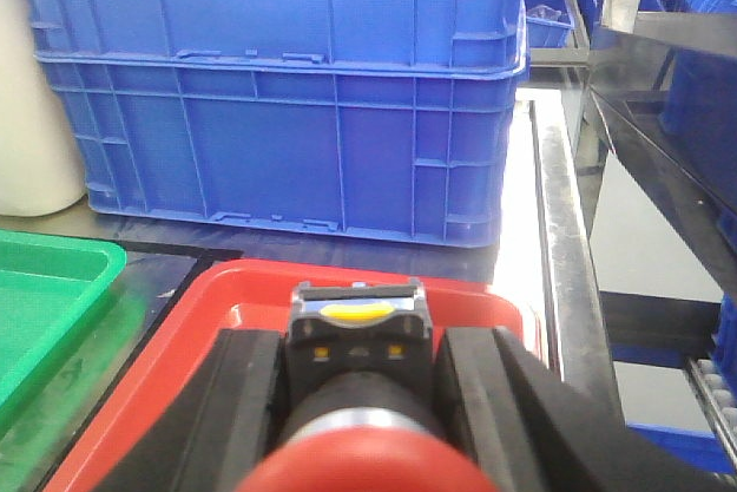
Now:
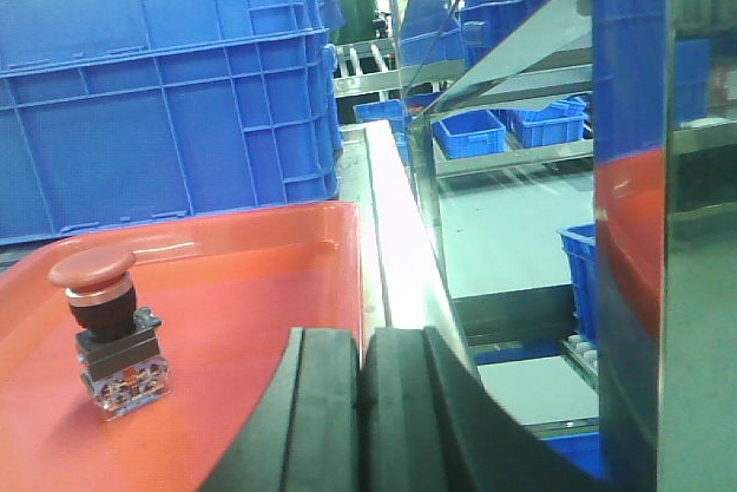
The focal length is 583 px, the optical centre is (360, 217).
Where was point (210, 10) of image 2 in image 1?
[407, 29]
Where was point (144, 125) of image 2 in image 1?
[310, 136]
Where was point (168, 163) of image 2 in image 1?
[327, 176]
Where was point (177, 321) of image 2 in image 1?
hidden
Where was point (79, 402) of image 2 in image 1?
out of view
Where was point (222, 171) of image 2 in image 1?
[382, 196]
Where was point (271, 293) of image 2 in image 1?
hidden
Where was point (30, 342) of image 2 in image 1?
hidden
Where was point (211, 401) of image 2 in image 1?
out of view
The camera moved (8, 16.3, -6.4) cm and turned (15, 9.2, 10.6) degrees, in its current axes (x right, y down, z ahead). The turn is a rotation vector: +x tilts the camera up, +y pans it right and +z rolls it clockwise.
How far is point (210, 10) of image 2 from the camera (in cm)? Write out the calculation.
Match in image 1: (407, 29)
Lens distortion: small
Without the rotation = (407, 29) rotated by (-15, -9.2, -10.6) degrees = (293, 190)
Shift in y = 190 - 10 = 180 px
Pixels from centre = 190 - 217 = -27 px
Depth = (focal length · move down - pixels from centre · move ahead) / shift = (583 · 16.3 - (-27) · (-6.4)) / 180 = (9502.9 - 172.8) / 180 = 9330.1 / 180 = 51.8 cm
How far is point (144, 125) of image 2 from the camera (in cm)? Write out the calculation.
Match in image 1: (310, 136)
Lens distortion: small
Without the rotation = (310, 136) rotated by (-15, -9.2, -10.6) degrees = (213, 309)
Shift in y = 309 - 125 = 184 px
Pixels from centre = 309 - 217 = 92 px
Depth = (focal length · move down - pixels from centre · move ahead) / shift = (583 · 16.3 - 92 · (-6.4)) / 184 = (9502.9 - (-588.8)) / 184 = 10091.7 / 184 = 54.8 cm
